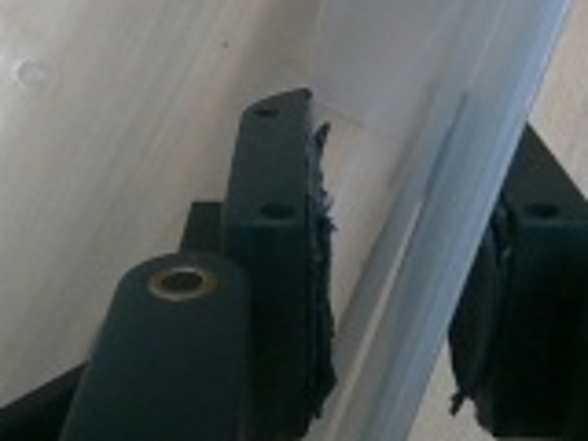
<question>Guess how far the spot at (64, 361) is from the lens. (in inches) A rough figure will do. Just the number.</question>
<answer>6</answer>
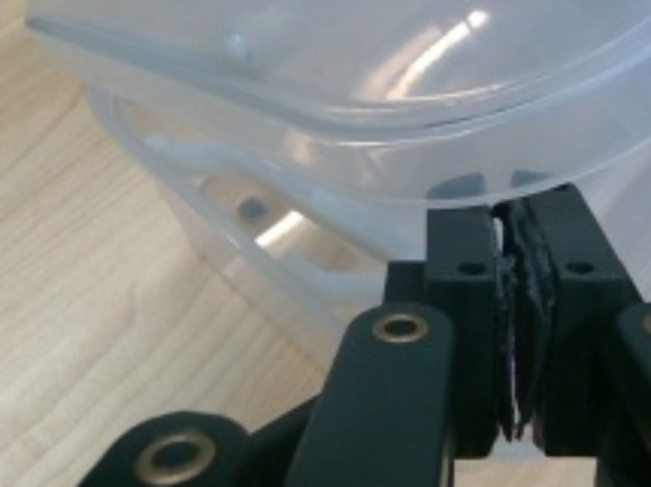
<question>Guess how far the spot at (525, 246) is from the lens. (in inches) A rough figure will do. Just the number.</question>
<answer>4</answer>
